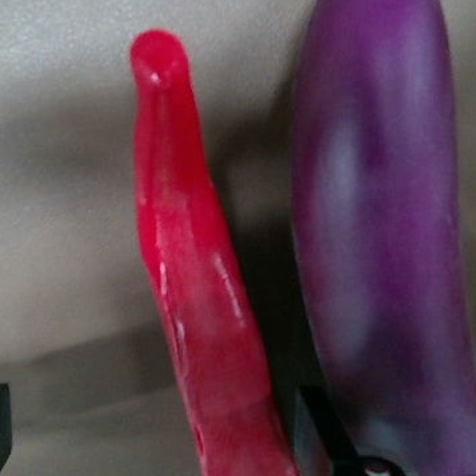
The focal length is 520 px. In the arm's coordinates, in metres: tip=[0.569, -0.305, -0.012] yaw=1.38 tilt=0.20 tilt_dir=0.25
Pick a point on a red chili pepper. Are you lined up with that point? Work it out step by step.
Red chili pepper: at (250, 471)
Spot straight below the gripper: (154, 399)
Offset right in the image ≈ 0.026 m
Offset up in the image ≈ -0.010 m
Image right, in the arm's axes = (cos(yaw), sin(yaw)) = (cos(1.38), sin(1.38)) = (0.190, 0.982)
Image up, in the arm's axes = (-sin(yaw), cos(yaw)) = (-0.982, 0.190)
Move = offset right × image right + offset up × image up = 0.026 × (0.190, 0.982) + (-0.010) × (-0.982, 0.190) = (0.015, 0.024) m
New position = tip + move = (0.569, -0.305) + (0.015, 0.024) = (0.584, -0.281) m
Length of the move = √(0.015² + 0.024²) = 0.028 m
Lined up (within 0.02 m)? 0.028 ≥ 0.02, so no
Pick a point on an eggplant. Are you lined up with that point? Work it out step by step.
Eggplant: at (374, 111)
Spot straight below the gripper: (154, 399)
Offset right in the image ≈ 0.049 m
Offset up in the image ≈ 0.093 m
Image right, in the arm's axes = (cos(yaw), sin(yaw)) = (cos(1.38), sin(1.38)) = (0.190, 0.982)
Image up, in the arm's axes = (-sin(yaw), cos(yaw)) = (-0.982, 0.190)
Move = offset right × image right + offset up × image up = 0.049 × (0.190, 0.982) + 0.093 × (-0.982, 0.190) = (-0.082, 0.066) m
New position = tip + move = (0.569, -0.305) + (-0.082, 0.066) = (0.487, -0.239) m
Length of the move = √((-0.082)² + 0.066²) = 0.105 m
Lined up (within 0.02 m)? 0.105 ≥ 0.02, so no
